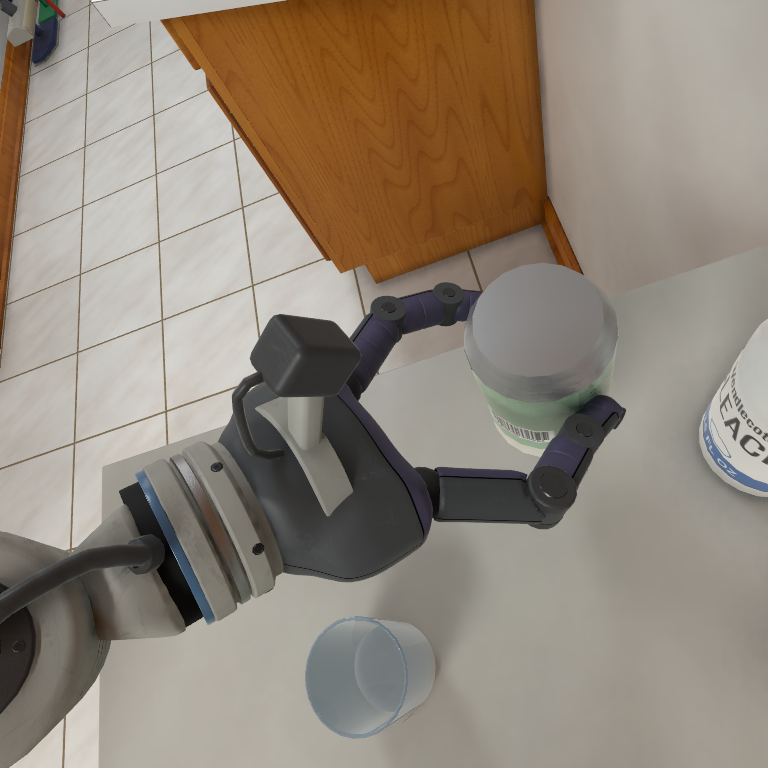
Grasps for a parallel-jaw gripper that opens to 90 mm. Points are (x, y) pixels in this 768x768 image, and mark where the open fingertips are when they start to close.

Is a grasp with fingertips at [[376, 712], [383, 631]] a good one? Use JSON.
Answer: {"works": false, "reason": "too_narrow"}

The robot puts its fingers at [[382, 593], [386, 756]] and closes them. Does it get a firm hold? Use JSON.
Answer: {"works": true}

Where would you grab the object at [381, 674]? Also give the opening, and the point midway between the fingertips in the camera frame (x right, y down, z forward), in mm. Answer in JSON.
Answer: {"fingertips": [[381, 601], [407, 737]], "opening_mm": 82, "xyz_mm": [7, 186, 378]}

